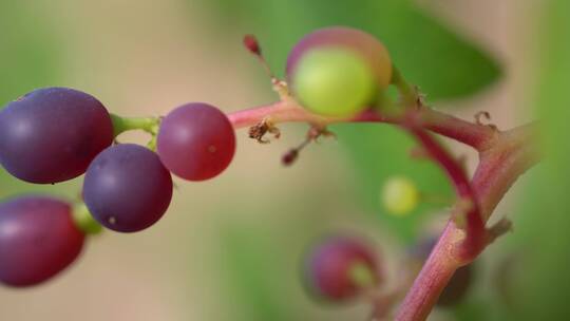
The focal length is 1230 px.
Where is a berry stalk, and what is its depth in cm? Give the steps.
Position in the image: (422, 117)
Edge pixels: (230, 113), (496, 132)
Apparent size = √((496 − 230)² + (132 − 113)²) = 267 px
Real size ≈ 2.7 cm
Distance = focal length × real size ÷ apparent size = 1230 × 2.7 ÷ 267 = 12.4 cm
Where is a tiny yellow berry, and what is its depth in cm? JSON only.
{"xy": [399, 195], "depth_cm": 12.4}
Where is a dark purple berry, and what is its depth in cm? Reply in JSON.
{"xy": [127, 188], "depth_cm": 12.4}
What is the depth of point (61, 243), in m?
0.14
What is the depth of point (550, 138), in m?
0.11
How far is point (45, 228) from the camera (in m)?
0.14
